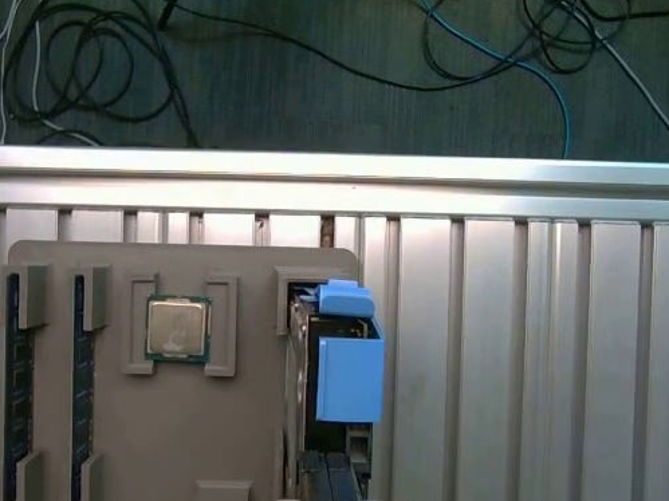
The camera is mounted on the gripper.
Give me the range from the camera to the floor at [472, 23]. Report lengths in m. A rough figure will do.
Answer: Approx. 1.20 m.
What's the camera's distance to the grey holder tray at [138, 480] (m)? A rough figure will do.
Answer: Approx. 0.30 m.
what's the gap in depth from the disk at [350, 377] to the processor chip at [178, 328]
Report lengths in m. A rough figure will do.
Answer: Approx. 0.13 m.
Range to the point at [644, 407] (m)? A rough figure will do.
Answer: Approx. 0.34 m.
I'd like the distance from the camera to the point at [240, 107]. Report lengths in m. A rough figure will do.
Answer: Approx. 1.15 m.
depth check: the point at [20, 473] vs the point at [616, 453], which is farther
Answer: The point at [616, 453].
